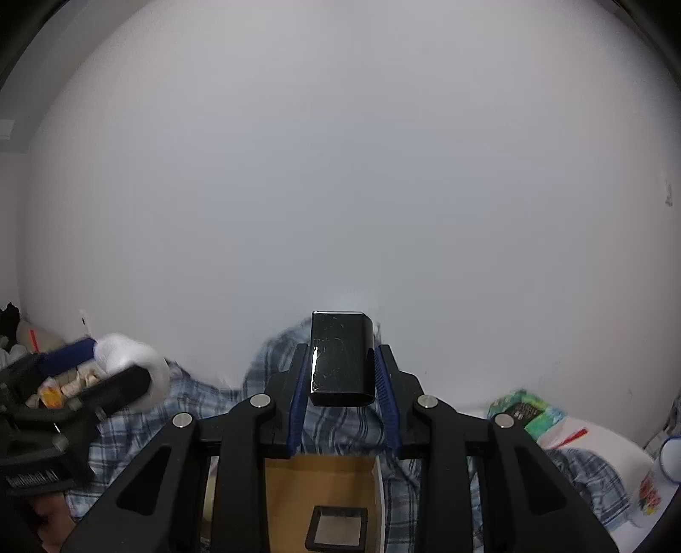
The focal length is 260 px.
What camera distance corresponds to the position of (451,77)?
0.366 metres

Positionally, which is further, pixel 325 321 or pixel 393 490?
pixel 393 490

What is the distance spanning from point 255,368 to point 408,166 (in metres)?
0.411

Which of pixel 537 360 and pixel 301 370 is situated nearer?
pixel 301 370

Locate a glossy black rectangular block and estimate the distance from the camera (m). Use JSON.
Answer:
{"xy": [341, 357], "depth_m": 0.112}

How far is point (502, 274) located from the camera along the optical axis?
419 mm

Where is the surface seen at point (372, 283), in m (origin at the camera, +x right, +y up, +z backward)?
(0.058, 0.001, -0.457)

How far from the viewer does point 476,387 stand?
1.492 feet

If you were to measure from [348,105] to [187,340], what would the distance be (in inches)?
23.98

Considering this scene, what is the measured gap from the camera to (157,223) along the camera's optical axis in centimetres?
50.3

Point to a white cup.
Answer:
[668, 459]

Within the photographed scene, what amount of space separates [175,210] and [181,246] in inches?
3.37

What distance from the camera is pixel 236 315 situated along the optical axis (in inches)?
19.75

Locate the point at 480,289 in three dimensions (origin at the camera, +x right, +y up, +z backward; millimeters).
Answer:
(258, -10, -430)

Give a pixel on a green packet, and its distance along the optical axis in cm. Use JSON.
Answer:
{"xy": [527, 412], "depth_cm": 32.6}

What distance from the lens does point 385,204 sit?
433 mm

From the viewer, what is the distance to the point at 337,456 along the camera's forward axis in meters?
0.324

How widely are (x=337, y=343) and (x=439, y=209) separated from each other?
0.386 metres

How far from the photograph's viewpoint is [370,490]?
0.950ft

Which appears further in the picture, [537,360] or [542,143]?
[537,360]
